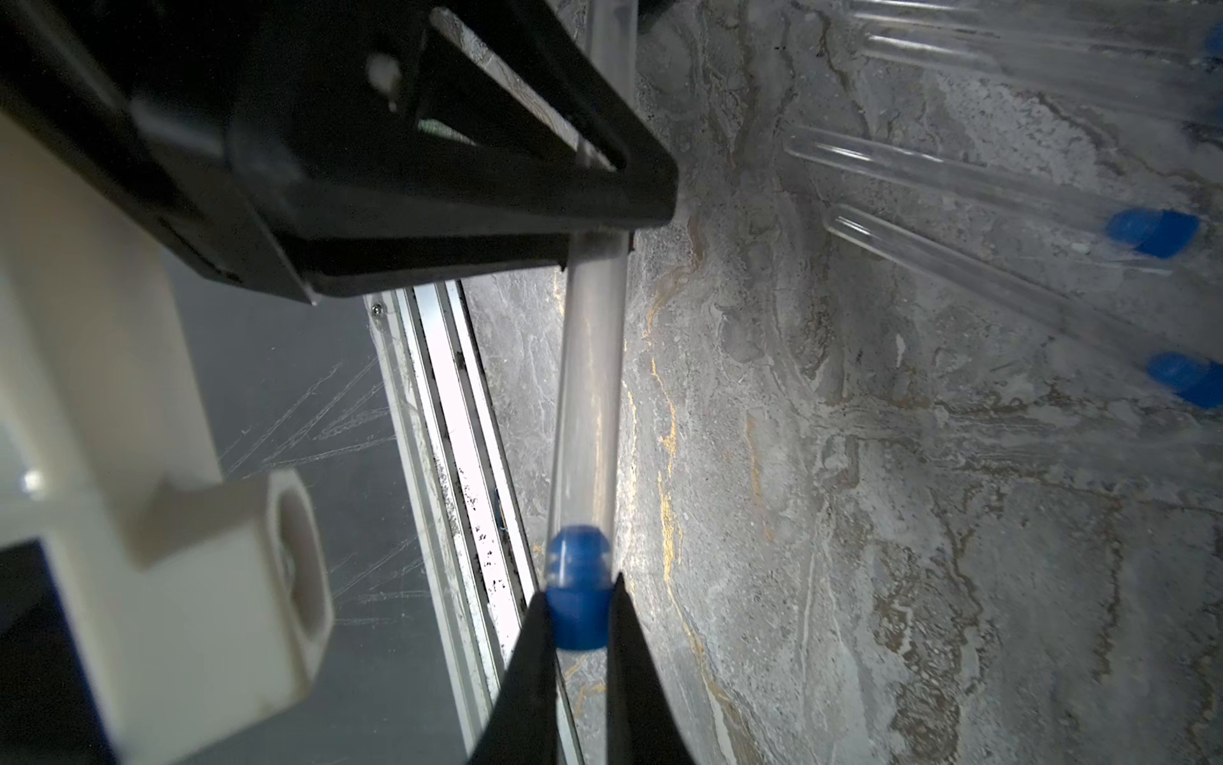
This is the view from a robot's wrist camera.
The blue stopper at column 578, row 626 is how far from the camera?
0.086 m

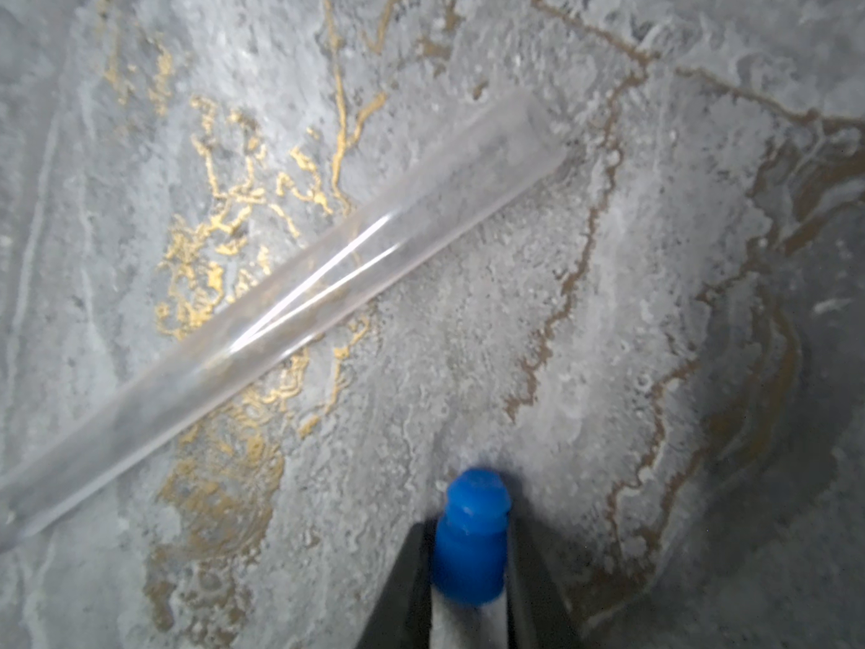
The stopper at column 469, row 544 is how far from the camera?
0.083 m

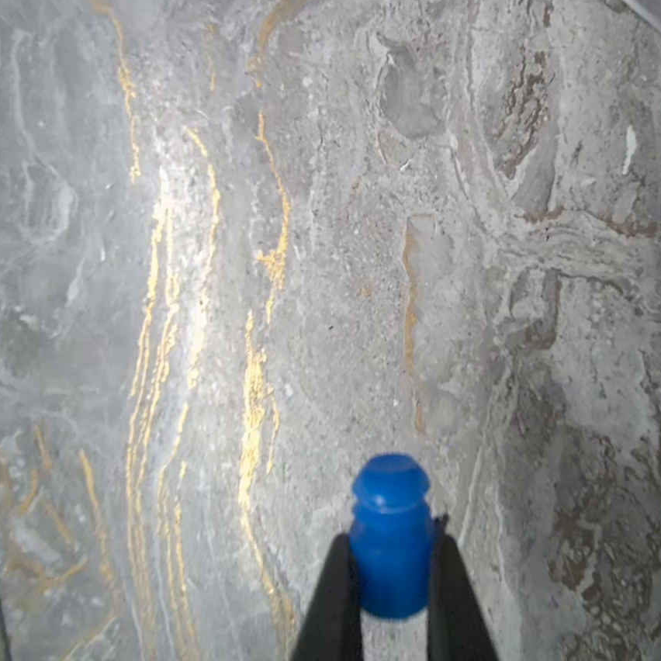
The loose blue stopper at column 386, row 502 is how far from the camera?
0.087 m

